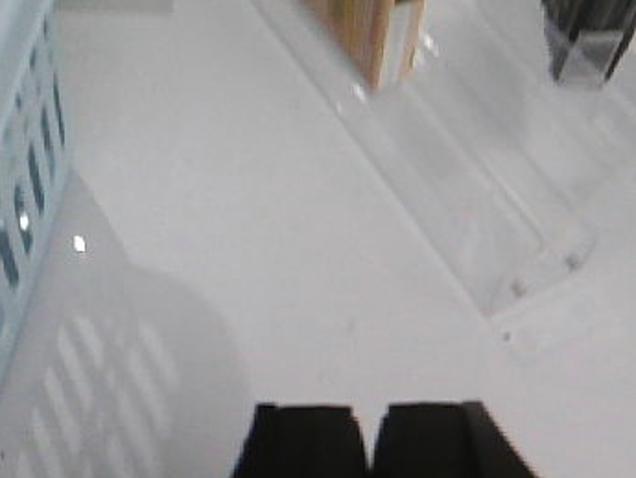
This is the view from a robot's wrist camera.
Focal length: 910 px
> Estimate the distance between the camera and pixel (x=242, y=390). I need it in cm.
38.6 cm.
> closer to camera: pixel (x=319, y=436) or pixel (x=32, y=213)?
Pixel (x=319, y=436).
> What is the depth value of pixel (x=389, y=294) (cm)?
41.5 cm.
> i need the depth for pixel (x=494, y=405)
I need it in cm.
38.9 cm.
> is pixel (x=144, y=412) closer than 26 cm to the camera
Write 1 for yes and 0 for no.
0
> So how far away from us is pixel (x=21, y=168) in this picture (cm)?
34.4 cm.
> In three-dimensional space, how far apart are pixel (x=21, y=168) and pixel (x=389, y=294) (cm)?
16.8 cm.
